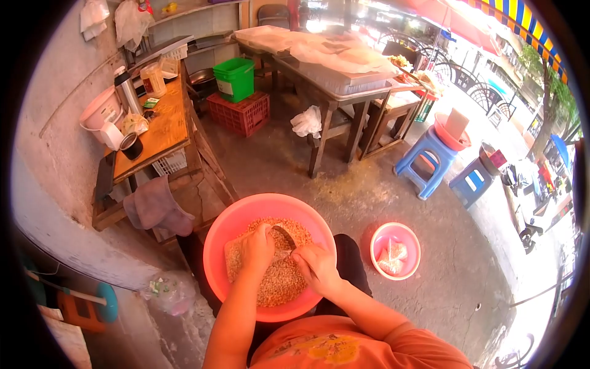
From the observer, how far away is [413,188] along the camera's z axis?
1172 mm

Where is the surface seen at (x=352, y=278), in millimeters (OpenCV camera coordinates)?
(150, 262, 471)

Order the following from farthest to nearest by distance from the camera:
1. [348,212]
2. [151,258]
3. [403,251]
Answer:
1. [348,212]
2. [403,251]
3. [151,258]

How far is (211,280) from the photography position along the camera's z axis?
0.368 meters

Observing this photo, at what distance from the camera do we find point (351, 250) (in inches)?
21.24

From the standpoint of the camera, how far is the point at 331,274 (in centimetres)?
32.8

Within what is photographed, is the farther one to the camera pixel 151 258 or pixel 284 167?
pixel 284 167

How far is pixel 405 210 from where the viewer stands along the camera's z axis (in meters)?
1.079

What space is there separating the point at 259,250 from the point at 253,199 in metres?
0.168

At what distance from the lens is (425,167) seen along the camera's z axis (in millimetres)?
1344

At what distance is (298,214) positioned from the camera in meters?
0.519

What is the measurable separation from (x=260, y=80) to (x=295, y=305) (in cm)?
217.6

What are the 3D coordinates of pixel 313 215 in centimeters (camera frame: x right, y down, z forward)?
(3.7, 7.7, 48.1)

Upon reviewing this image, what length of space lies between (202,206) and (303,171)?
2.150 ft

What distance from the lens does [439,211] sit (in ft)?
3.605

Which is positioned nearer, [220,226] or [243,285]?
[243,285]

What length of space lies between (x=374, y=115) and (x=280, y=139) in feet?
2.181

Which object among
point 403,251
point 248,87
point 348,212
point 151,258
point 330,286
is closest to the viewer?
point 330,286

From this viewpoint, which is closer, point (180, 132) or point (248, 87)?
point (180, 132)

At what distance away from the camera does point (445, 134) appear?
84.3 centimetres

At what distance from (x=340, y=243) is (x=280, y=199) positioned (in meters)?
0.227

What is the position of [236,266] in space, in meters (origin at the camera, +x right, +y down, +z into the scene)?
(-0.154, 0.197, 0.415)

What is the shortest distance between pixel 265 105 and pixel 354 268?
48.25 inches
